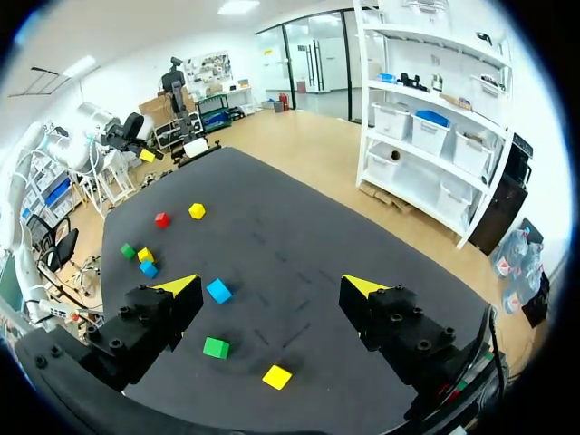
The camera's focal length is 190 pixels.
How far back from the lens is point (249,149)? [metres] 2.595 m
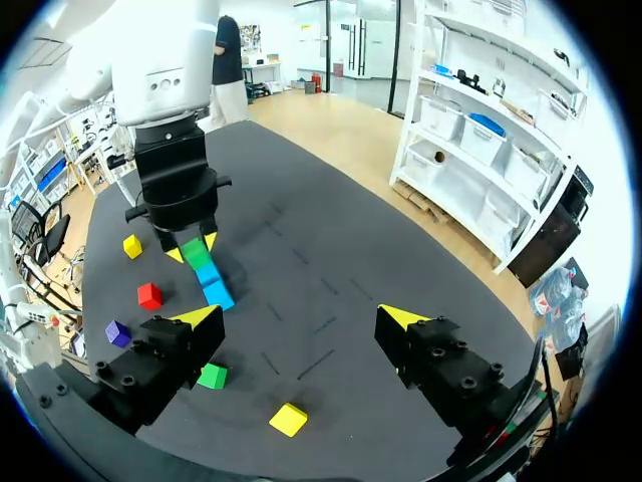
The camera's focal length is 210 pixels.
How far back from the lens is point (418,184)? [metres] 1.367 m
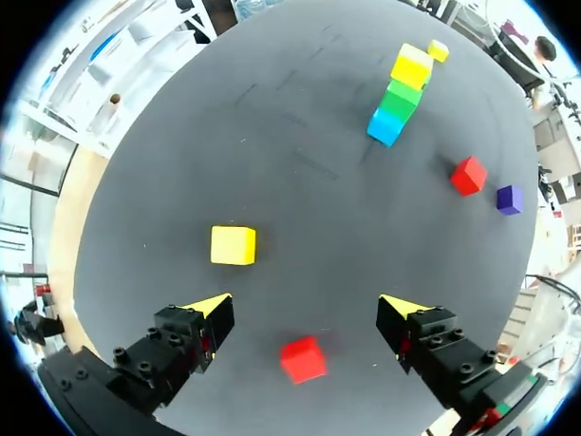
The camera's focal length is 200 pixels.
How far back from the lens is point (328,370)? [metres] 0.152 m
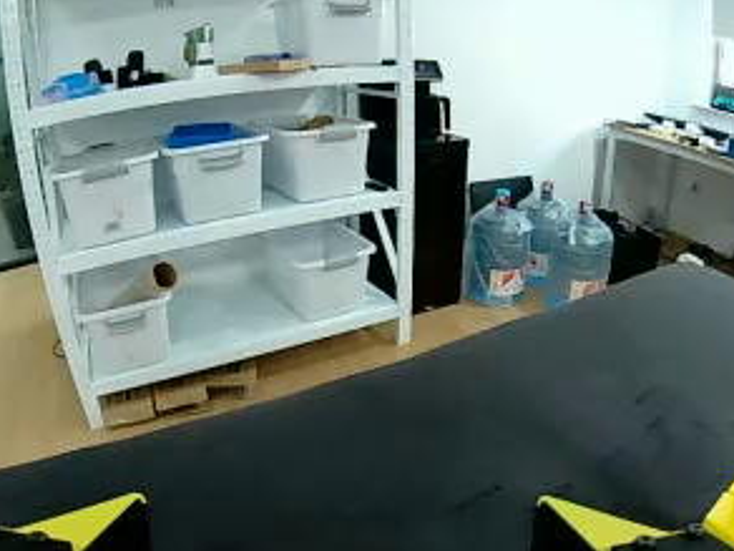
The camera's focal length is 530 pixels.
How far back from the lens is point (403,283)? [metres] 1.849 m
